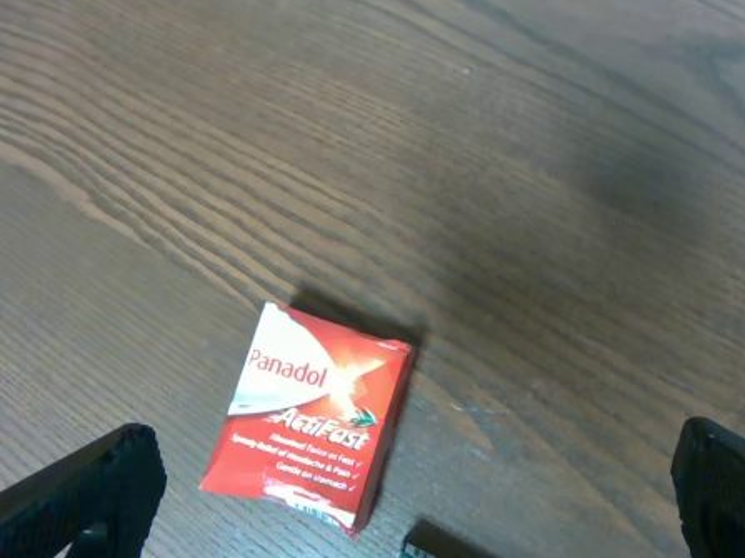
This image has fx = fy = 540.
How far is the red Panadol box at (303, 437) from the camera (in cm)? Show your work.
Real size ≈ 7.7 cm
Endpoints: (284, 502), (338, 325)
Size in the image = sqrt((338 - 284)^2 + (502 - 325)^2) = 185 px
Depth = focal length * real size / size in the image = 540 * 7.7 / 185 = 22.5 cm
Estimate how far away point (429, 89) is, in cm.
32.1
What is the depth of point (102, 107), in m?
0.334
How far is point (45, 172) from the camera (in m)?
0.322
